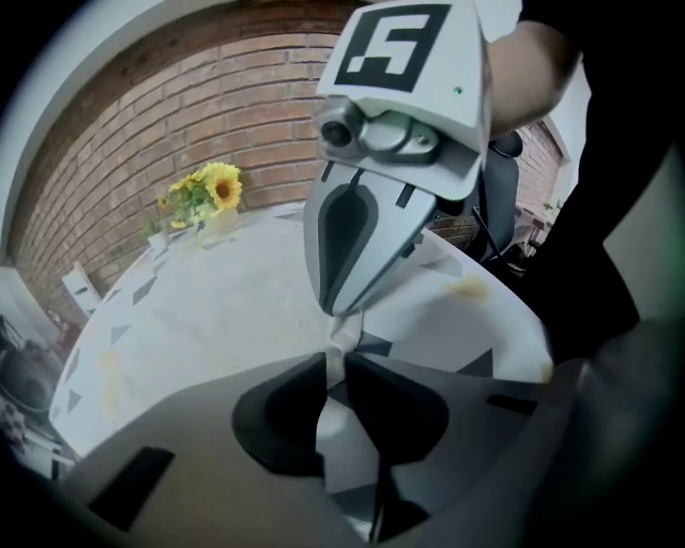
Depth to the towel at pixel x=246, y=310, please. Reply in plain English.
Measured from the camera, the towel at pixel x=246, y=310 is 15.6 cm away.
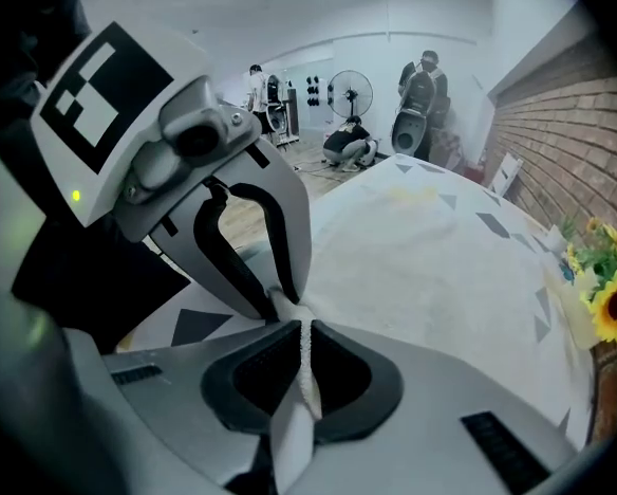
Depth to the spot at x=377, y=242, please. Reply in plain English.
Measured from the camera, the spot at x=377, y=242 is 18.1 cm away.
